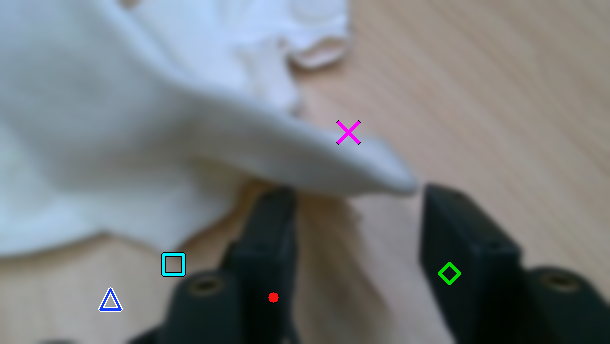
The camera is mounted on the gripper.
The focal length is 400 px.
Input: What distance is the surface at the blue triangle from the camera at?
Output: 11.9cm
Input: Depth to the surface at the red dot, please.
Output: 6.6cm
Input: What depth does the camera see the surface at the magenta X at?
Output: 15.4cm
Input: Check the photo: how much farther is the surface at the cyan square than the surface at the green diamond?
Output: 3.7cm
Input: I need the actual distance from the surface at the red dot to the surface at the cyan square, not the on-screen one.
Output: 5.7cm
